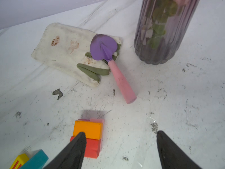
Along the gripper's pointing direction, how far is the fingertip plane from the trowel seen at (122,83)?
Answer:
about 4.8 inches
